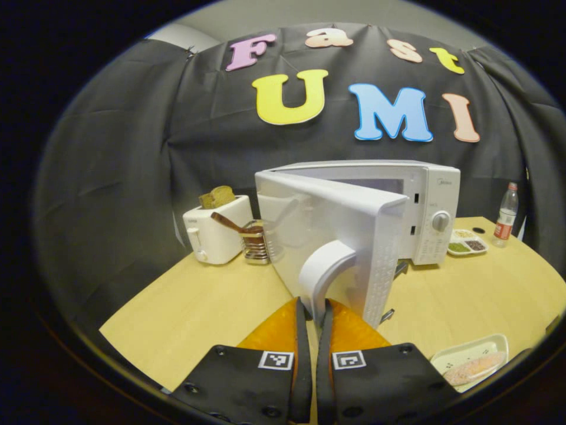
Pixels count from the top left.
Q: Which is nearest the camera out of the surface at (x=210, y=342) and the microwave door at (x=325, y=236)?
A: The microwave door at (x=325, y=236), I think.
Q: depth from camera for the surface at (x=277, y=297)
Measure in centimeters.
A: Somewhere near 35.7 centimeters.
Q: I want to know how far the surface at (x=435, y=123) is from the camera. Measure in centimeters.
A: The camera is 54.2 centimeters from the surface at (x=435, y=123).
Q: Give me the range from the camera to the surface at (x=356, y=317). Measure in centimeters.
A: Roughly 9.5 centimeters from the viewpoint.
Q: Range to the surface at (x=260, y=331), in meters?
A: Roughly 0.088 meters from the viewpoint.
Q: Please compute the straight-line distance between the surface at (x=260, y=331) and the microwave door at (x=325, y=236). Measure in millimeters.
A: Somewhere around 94 millimeters.
